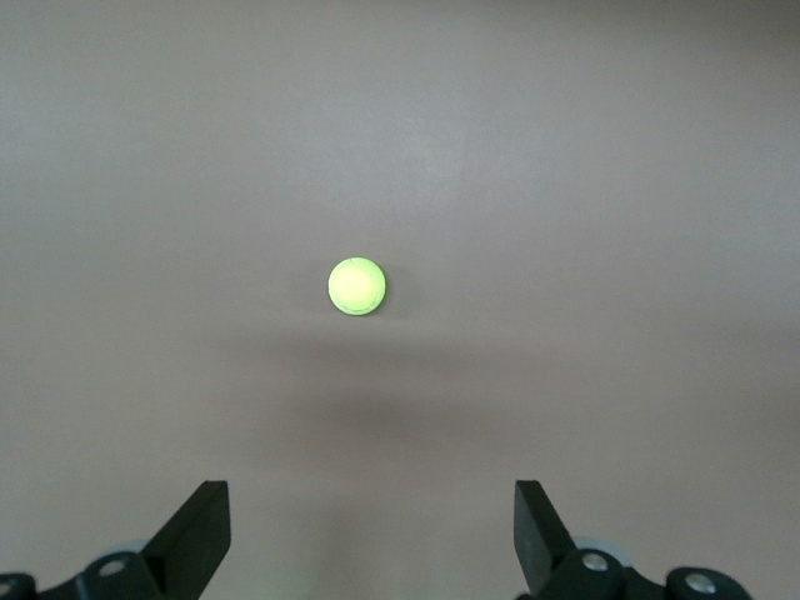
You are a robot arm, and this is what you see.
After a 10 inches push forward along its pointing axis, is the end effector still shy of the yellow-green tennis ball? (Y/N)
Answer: Y
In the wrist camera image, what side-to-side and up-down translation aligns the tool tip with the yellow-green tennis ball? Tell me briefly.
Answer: You'd go 1.7 inches left and 2.0 inches up.
